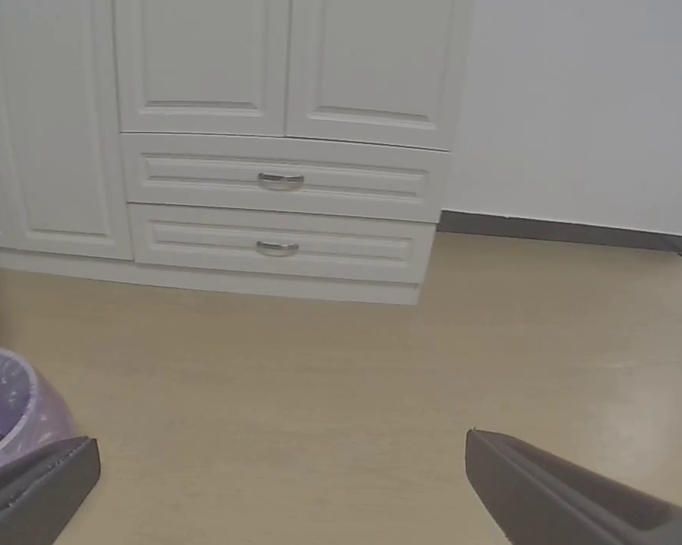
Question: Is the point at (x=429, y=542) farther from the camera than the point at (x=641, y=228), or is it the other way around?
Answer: The point at (x=641, y=228) is deeper.

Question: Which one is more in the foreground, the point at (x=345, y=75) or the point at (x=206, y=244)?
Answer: It looks like the point at (x=345, y=75) is nearer.

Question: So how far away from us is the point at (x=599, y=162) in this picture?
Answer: Looks like 1512mm.

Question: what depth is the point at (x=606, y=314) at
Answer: Somewhere near 1234mm.

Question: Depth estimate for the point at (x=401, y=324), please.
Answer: Depth: 1072mm.

